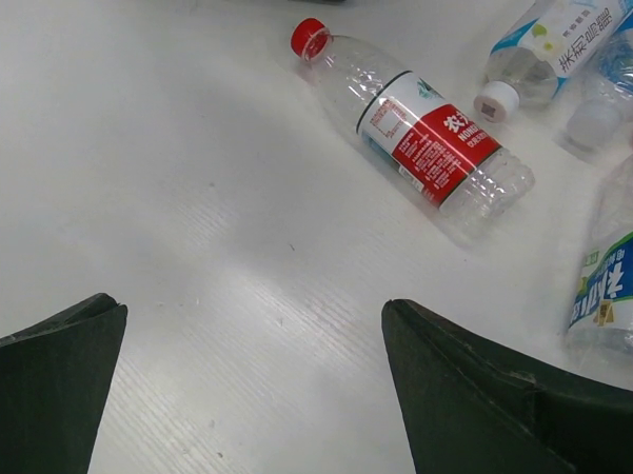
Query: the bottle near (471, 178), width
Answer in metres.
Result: 0.060 m.
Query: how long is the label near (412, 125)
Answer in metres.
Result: 0.087 m.
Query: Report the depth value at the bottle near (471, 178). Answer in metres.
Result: 0.316 m.
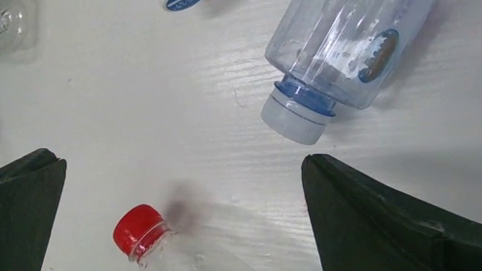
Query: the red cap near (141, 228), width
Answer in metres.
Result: 0.032 m.
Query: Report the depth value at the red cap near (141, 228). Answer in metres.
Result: 0.255 m.
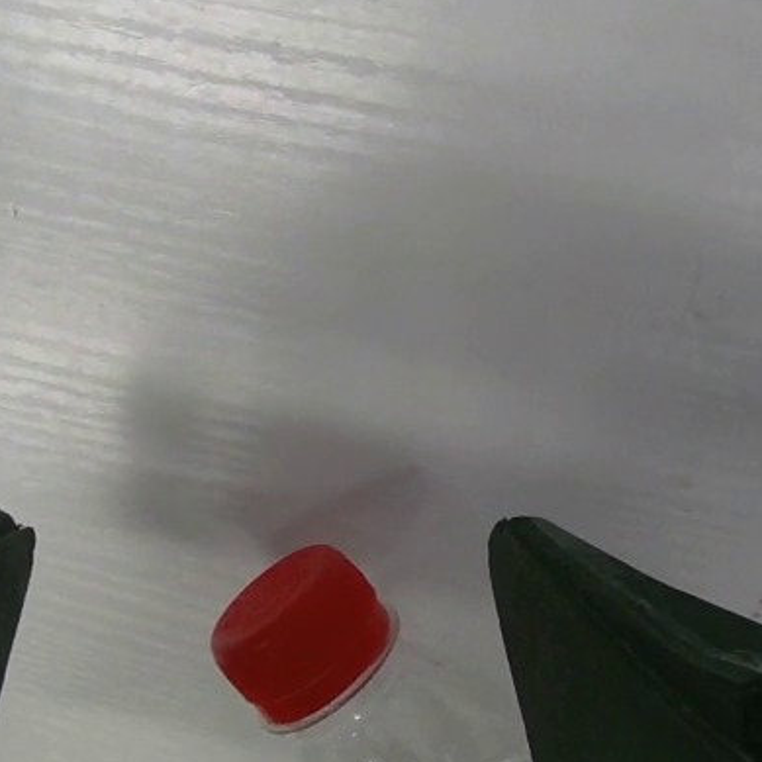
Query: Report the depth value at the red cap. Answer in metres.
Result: 0.150 m.
